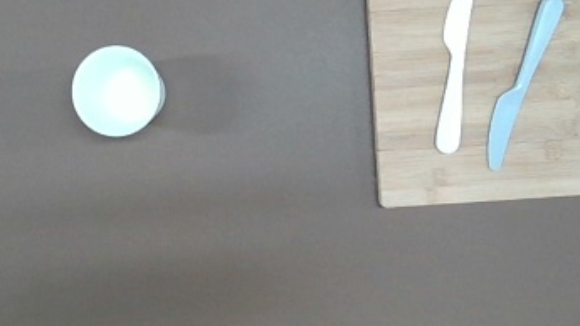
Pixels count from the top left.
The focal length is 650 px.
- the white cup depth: 567 millimetres
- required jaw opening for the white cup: 77 millimetres
